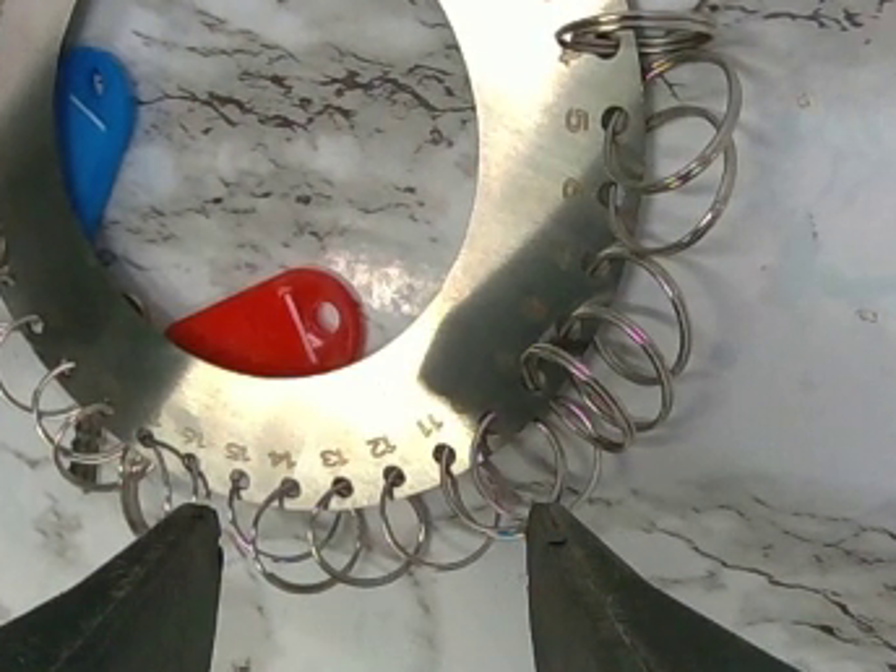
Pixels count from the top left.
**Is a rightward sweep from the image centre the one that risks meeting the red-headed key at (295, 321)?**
no

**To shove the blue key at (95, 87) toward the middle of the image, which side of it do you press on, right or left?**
left

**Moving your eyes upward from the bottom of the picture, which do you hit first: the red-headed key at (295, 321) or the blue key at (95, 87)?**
the red-headed key

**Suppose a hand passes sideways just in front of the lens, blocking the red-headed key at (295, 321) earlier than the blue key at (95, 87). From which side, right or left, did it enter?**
right

